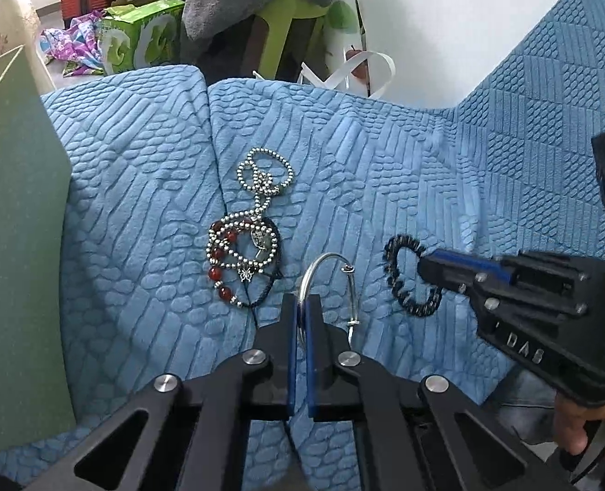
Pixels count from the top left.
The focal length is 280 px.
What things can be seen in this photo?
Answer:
Silver and red beaded jewelry, a silver bangle, a black beaded bracelet, black gripper jaws, a second black gripper, a hand, and some green items at the back and left.
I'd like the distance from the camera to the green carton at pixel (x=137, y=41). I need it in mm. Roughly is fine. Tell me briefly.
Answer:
I'd say 383 millimetres.
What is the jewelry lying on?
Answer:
A blue textured fabric cover.
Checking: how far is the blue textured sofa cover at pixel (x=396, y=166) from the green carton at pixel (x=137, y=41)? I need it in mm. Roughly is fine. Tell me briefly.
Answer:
They're about 545 millimetres apart.
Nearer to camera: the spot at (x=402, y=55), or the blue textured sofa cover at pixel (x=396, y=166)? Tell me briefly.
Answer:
the blue textured sofa cover at pixel (x=396, y=166)
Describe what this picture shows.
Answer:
A black gripper reaches toward a silver bangle on a blue quilted cover, with beaded jewelry to the left and a second gripper beside a black bracelet on the right.
